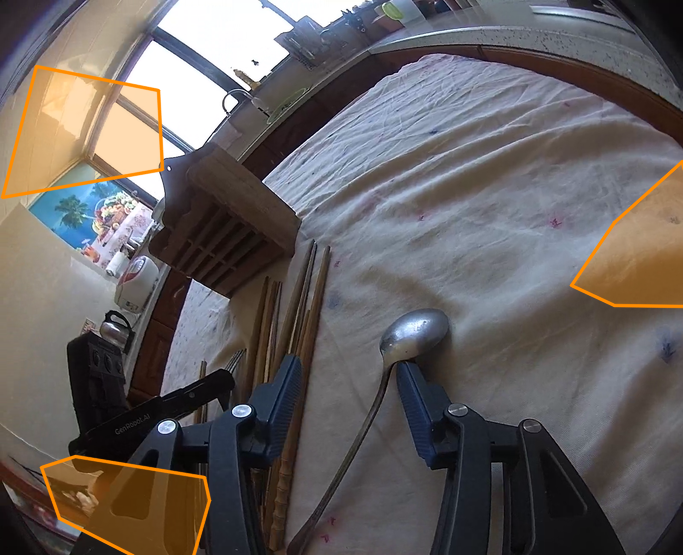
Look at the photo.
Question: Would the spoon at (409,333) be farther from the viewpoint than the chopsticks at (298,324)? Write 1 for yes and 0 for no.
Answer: 0

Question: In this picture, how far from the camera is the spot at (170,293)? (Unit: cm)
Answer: 113.4 centimeters

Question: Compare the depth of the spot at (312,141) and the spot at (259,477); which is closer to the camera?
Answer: the spot at (259,477)

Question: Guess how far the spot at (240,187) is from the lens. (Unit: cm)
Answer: 23.1 centimeters

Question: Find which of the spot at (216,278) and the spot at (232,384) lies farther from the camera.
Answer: the spot at (216,278)

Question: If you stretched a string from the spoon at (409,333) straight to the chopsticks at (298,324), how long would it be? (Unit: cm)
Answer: 10.2 centimeters

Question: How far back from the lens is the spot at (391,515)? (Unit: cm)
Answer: 8.6 centimeters

